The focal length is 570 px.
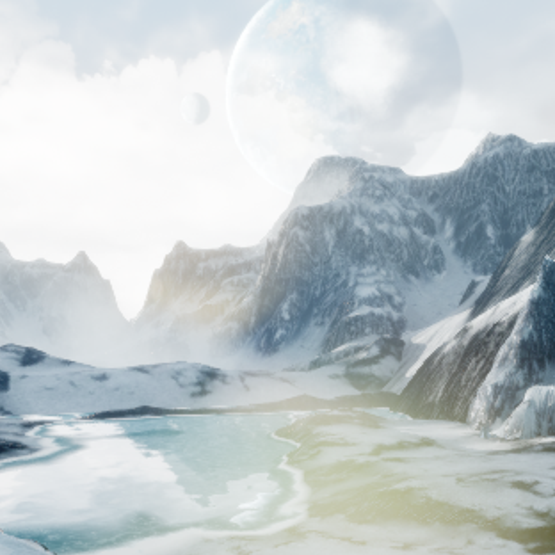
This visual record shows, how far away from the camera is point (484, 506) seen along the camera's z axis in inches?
421

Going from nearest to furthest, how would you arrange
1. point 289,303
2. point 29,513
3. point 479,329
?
1. point 29,513
2. point 479,329
3. point 289,303

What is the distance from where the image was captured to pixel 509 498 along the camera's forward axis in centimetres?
1096

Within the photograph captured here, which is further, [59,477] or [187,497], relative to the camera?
[59,477]

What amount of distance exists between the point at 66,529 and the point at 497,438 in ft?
53.6

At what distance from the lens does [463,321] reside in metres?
46.8

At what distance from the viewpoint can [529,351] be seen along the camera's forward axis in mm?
24789

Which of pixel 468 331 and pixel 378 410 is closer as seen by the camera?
pixel 468 331

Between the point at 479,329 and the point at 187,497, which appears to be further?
the point at 479,329

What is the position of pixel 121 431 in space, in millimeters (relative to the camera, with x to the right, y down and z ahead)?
(-7734, 7714, 26895)

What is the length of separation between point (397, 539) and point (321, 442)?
956 cm

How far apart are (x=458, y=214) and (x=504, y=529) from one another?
71.6m

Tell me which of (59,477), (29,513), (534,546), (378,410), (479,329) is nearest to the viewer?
(534,546)

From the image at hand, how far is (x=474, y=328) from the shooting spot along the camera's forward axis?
3257 centimetres

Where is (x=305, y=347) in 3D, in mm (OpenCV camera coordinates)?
(2857, 8108, 62329)

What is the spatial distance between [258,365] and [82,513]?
5143 cm

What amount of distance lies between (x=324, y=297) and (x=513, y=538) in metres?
58.7

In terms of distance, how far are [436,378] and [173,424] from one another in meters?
14.5

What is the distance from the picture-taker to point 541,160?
74.2 metres

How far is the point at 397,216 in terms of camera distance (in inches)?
2971

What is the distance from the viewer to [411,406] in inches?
1261

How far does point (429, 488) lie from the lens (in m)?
11.9

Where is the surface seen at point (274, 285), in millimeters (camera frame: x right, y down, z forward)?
(-561, 1524, 72837)
